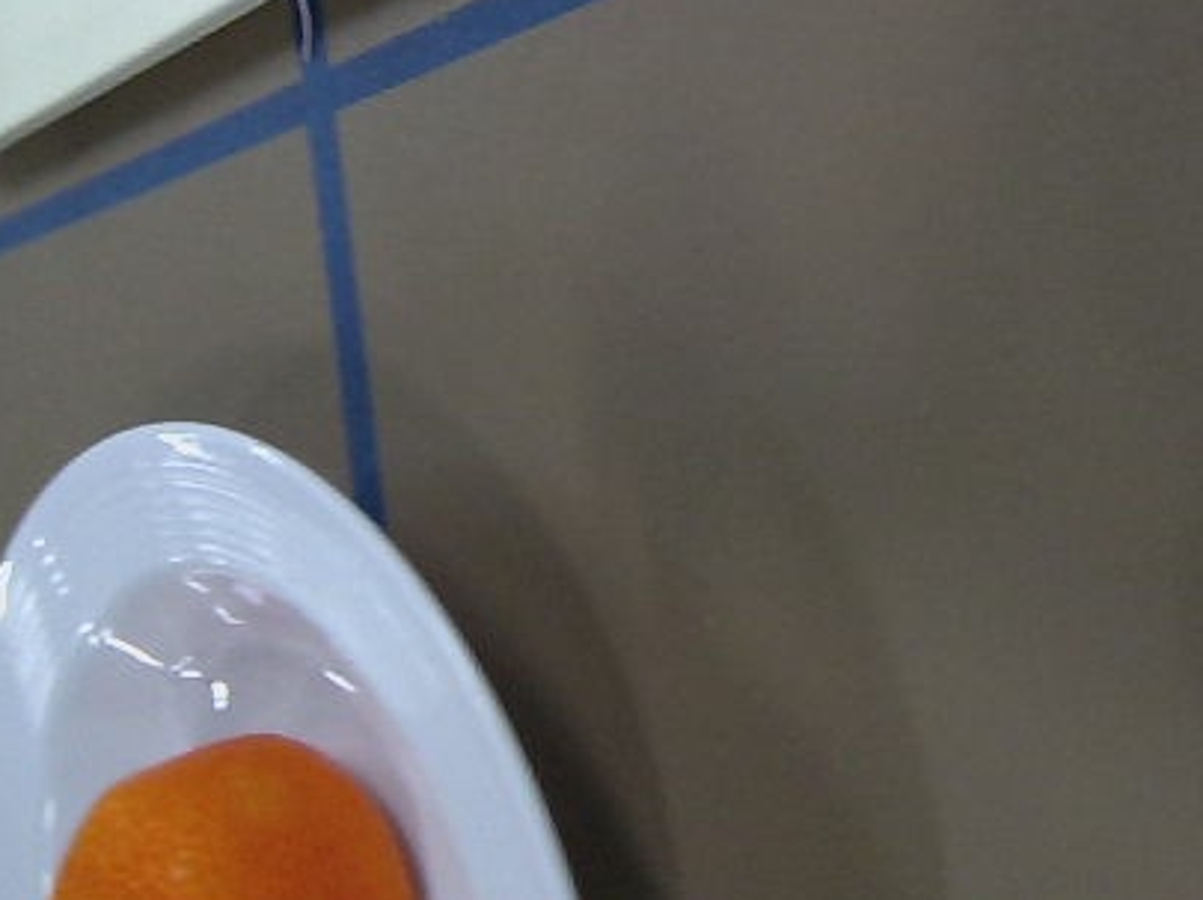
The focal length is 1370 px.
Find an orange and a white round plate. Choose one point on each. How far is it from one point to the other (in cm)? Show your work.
Orange: at (233, 868), depth ≈ 24.3 cm
White round plate: at (194, 595), depth ≈ 29.4 cm
Gap in the image plane ≈ 4.4 cm
Depth gap = 29.4 - 24.3 = 5.1 cm
Distance = √(gap in the image plane² + depth gap²) = √(4.4² + 5.1²) = 6.7 cm
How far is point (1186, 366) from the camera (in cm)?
18.5
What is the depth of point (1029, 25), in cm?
19.9
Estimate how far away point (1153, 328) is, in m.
0.188
